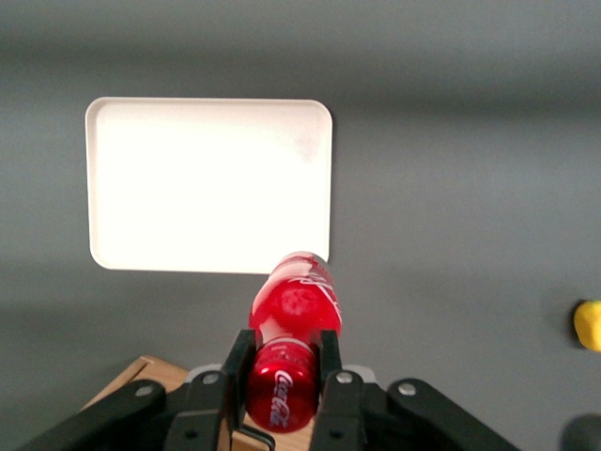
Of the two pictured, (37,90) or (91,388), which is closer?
(37,90)

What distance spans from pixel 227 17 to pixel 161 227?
33.7 cm

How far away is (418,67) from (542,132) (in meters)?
0.216

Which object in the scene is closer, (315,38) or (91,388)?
(315,38)

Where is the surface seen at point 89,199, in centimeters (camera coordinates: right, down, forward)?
(-34.1, -4.2, 56.9)

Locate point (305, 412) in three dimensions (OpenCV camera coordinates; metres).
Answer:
(0.000, 0.063, 0.121)

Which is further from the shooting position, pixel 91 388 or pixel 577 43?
pixel 91 388

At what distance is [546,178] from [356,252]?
0.316m

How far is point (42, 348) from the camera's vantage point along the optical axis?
597 mm

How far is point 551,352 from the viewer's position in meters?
0.587

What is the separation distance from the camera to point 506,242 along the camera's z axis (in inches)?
22.39

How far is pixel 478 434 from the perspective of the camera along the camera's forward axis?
8.3 cm

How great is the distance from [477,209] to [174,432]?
1.882 ft

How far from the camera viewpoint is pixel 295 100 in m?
0.546

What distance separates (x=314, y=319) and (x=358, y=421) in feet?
0.293

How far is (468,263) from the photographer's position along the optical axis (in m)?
0.573

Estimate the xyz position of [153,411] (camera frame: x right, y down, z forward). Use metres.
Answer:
(-0.043, 0.052, 0.101)

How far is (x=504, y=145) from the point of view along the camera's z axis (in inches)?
21.77

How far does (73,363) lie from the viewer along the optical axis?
599 mm

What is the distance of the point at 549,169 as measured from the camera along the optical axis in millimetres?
556

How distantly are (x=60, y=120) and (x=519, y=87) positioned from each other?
708mm
